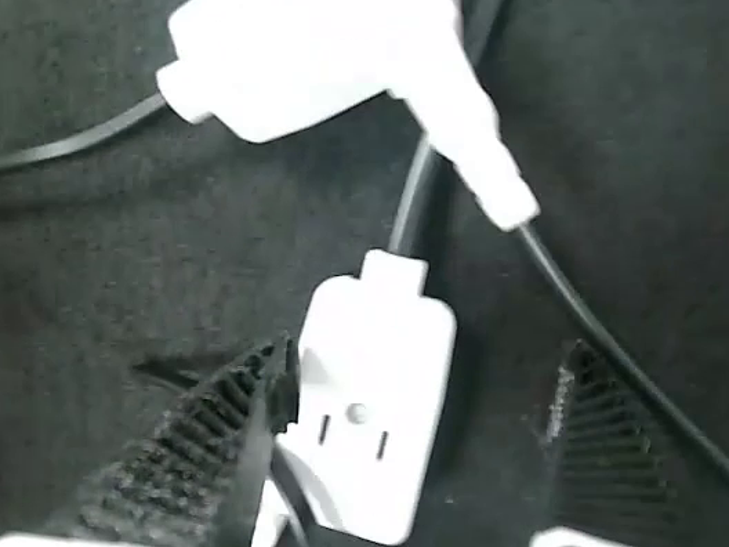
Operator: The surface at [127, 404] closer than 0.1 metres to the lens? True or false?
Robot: false
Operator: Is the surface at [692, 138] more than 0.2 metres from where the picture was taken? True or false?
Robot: false
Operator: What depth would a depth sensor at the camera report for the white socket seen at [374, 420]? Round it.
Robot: approximately 0.12 metres
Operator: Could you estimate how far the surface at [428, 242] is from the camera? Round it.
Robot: approximately 0.14 metres
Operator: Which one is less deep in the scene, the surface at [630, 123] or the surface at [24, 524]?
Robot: the surface at [630, 123]
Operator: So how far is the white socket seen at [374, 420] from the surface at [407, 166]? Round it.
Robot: approximately 0.05 metres
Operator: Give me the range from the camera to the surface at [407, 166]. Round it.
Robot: approximately 0.14 metres
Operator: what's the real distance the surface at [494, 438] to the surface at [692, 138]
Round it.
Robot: approximately 0.07 metres
